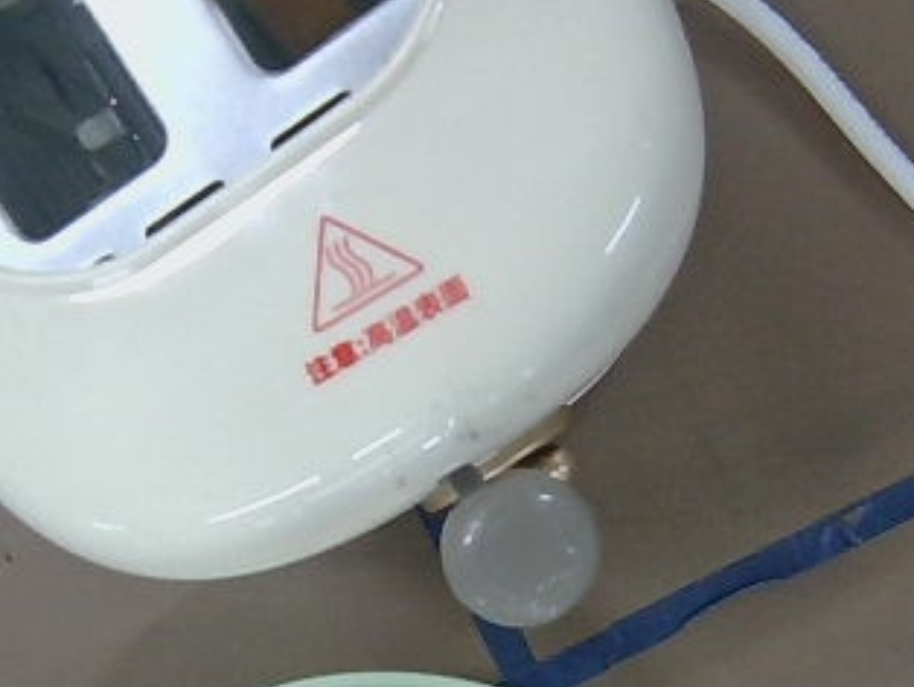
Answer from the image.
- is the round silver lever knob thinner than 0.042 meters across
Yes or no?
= yes
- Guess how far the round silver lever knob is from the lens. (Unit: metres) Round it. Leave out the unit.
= 0.20
